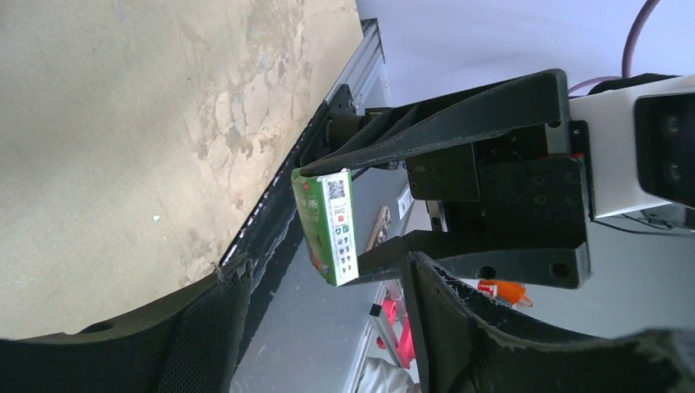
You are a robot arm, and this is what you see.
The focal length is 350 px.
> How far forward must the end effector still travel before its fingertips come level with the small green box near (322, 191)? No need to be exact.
3 centimetres
